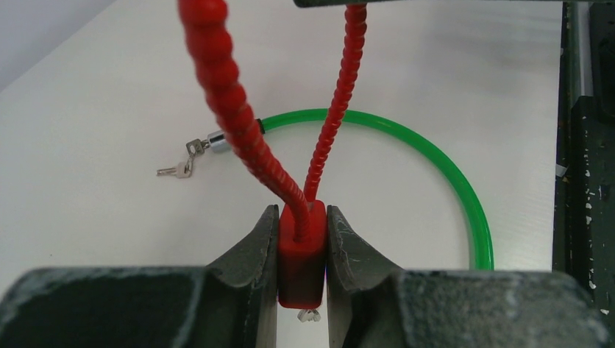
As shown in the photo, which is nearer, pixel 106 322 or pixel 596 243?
pixel 106 322

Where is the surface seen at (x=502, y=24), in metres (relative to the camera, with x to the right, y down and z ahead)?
(0.249, -0.190, 0.396)

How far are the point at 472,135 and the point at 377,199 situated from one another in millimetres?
120

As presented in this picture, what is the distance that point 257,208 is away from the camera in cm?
29.7

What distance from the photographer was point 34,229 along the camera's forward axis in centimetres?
31.8

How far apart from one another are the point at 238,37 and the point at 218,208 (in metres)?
0.279

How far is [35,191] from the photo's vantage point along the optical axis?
0.345m

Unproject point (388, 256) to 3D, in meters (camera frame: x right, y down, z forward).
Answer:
(0.066, 0.067, 0.256)

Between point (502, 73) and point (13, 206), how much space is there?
55.4cm

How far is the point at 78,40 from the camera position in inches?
20.13

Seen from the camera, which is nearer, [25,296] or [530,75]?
[25,296]

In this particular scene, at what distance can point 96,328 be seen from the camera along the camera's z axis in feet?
0.100

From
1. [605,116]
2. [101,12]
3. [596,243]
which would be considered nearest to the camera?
[596,243]

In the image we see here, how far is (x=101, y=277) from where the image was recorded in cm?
3.4

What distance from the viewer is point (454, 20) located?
16.25 inches

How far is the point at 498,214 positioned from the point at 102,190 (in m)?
0.385

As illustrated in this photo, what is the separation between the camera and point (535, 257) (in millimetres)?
240
